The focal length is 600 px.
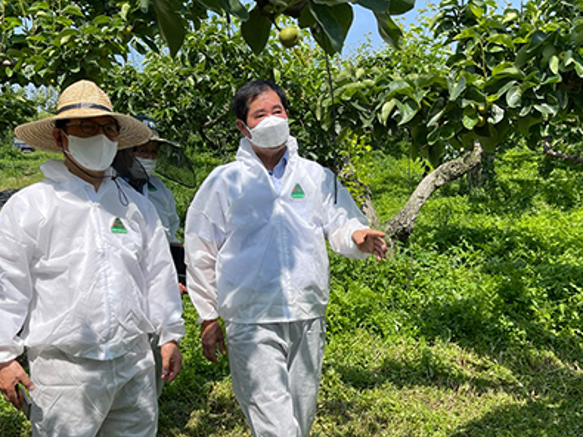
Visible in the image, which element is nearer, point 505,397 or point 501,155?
point 505,397

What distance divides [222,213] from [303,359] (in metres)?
0.68

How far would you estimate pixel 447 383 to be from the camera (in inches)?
149

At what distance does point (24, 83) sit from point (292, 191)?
2.30 metres

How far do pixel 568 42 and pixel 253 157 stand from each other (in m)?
1.45

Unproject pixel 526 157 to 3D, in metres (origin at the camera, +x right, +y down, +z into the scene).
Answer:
(5.49, -1.43, 13.88)

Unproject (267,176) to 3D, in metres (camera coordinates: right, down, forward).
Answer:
(-0.09, -0.17, 2.46)

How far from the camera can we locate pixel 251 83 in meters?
2.66

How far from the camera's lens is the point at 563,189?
10.1m

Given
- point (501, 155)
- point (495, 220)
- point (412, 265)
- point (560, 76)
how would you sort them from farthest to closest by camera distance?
point (501, 155), point (495, 220), point (412, 265), point (560, 76)

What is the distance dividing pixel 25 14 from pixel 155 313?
2.31 meters

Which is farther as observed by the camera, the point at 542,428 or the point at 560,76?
the point at 542,428

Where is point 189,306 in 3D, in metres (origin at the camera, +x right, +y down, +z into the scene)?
(-0.92, 0.80, 5.48)

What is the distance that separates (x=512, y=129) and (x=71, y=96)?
2.01 m

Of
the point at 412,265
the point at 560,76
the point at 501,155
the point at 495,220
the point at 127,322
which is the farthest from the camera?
the point at 501,155

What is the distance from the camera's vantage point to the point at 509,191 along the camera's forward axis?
10698 mm

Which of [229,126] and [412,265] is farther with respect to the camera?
[229,126]

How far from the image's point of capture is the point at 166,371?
2.33 metres

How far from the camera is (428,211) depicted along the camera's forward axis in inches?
366

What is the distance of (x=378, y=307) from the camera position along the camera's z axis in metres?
4.95

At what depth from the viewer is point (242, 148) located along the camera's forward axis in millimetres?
2532

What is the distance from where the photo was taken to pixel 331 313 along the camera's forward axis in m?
4.79

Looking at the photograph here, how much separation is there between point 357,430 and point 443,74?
193 cm
